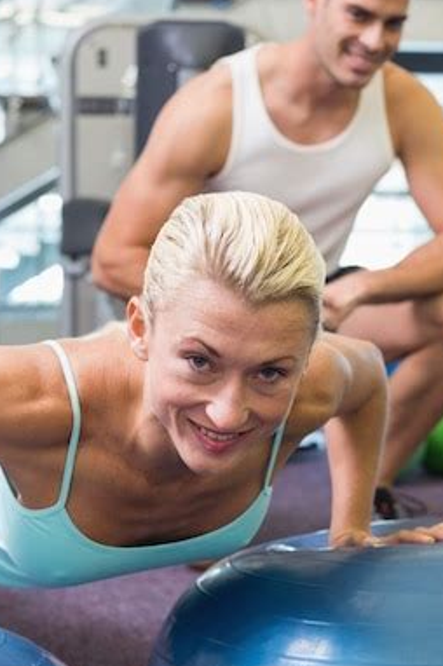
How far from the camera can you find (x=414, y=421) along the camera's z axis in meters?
2.94

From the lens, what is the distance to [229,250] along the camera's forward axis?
131cm

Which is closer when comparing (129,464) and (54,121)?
(129,464)

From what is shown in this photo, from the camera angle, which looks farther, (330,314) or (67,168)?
(67,168)

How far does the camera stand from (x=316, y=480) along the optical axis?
3.74 m

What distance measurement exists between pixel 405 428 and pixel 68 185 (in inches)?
78.0

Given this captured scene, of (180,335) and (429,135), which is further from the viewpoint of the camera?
(429,135)

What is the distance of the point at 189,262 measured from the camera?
4.41 ft

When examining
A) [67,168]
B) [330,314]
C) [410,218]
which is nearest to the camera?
[330,314]

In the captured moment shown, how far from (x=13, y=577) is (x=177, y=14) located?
12.0 feet

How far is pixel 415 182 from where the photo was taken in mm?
2779

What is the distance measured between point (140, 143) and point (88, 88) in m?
0.32

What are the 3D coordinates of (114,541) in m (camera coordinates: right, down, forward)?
(-0.12, 0.24, 1.72)

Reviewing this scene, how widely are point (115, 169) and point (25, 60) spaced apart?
159 cm

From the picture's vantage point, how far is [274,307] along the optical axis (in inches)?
52.3

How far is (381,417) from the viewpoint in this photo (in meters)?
1.90

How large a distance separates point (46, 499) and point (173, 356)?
1.12 feet

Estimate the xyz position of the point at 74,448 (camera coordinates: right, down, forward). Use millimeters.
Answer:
(-154, 121, 1554)

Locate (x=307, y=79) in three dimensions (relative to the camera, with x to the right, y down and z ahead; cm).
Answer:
(15, -45, 263)

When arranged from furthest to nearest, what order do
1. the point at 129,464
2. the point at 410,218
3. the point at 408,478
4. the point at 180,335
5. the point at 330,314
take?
the point at 410,218
the point at 408,478
the point at 330,314
the point at 129,464
the point at 180,335

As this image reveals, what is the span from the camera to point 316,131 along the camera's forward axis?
269 centimetres

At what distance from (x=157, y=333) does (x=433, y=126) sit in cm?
147

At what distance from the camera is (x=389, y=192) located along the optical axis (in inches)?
261
